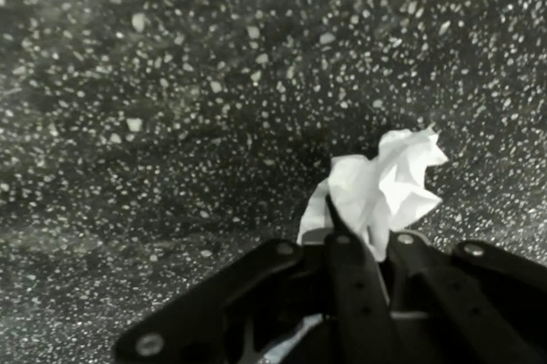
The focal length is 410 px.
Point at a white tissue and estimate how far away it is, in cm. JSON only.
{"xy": [382, 200], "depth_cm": 14.2}
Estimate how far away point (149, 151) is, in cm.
15.5
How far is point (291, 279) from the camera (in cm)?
11.7
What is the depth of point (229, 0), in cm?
12.4
